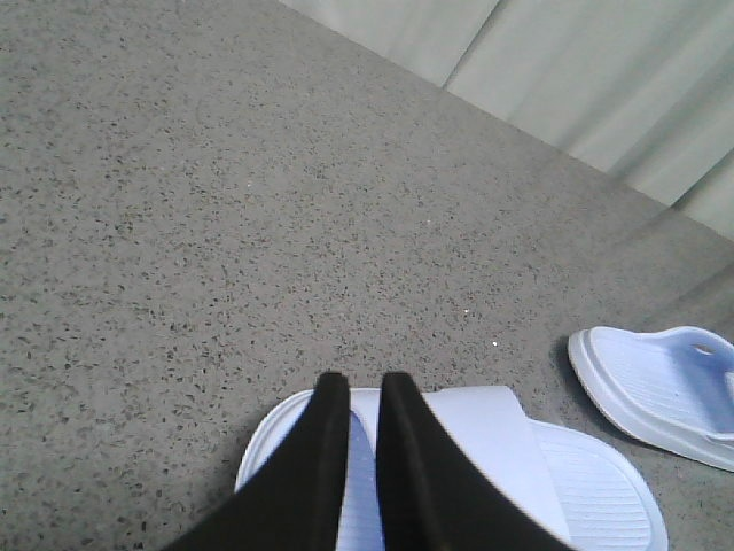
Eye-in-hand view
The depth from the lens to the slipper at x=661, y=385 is 41.6 centimeters.
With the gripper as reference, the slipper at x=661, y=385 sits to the right.
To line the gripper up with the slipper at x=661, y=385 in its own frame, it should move 21.8 centimeters right and 16.4 centimeters down.
